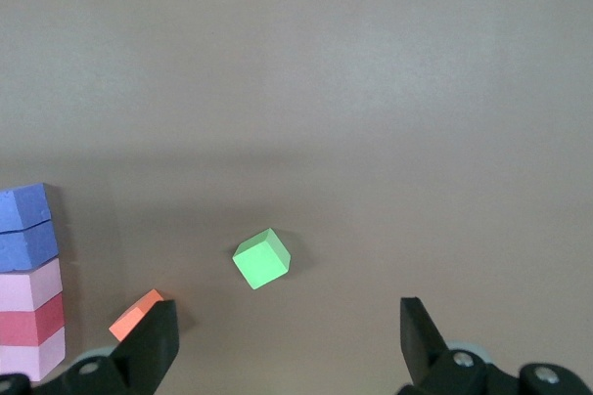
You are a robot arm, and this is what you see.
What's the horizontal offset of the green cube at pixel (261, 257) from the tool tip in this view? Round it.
I'd say 6 centimetres left.
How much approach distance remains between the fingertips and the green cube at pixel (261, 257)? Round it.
Looks like 38 centimetres.
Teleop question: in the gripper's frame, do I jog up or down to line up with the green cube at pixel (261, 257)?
The gripper should go down.
